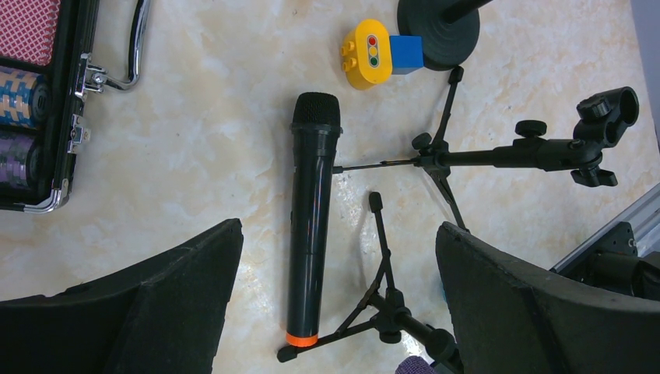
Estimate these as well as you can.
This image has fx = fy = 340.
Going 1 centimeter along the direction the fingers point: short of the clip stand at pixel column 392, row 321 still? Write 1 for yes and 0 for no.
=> 1
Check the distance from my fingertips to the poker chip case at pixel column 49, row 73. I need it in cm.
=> about 24.7 centimeters
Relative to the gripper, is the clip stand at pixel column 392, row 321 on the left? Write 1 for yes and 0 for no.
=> 0
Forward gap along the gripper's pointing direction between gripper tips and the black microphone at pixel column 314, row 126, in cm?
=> about 15.2 centimeters
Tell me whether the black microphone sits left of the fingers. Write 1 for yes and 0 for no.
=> 1
